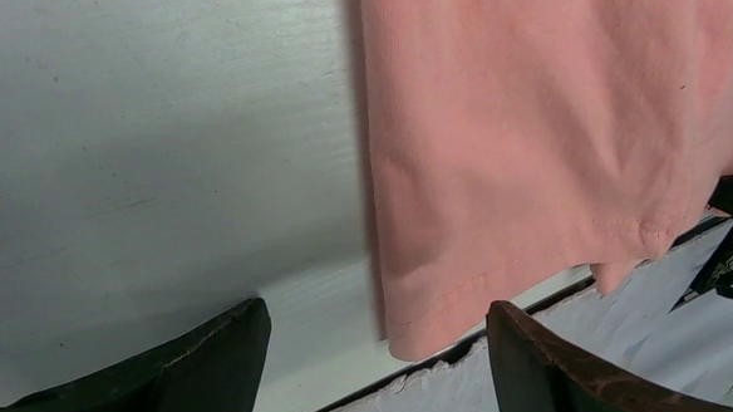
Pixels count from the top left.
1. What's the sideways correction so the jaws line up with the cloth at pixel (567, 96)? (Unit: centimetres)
6.1 centimeters to the right
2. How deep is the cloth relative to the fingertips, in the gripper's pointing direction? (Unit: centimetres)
~5.6 centimeters
